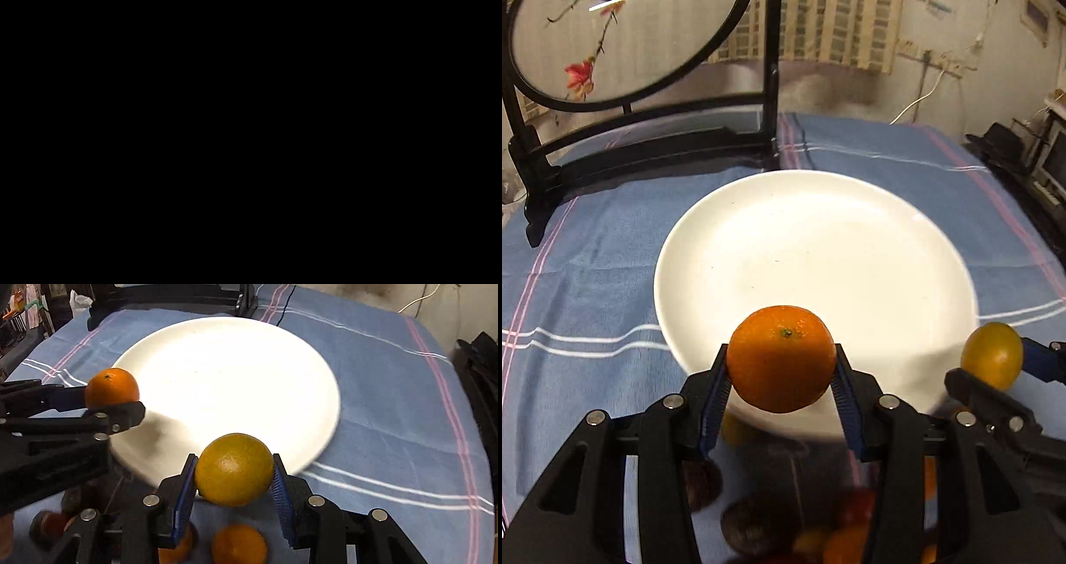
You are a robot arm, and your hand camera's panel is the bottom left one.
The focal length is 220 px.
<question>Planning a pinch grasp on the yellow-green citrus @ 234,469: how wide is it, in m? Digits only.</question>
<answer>0.04</answer>
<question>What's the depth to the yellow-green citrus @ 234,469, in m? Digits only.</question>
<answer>0.10</answer>
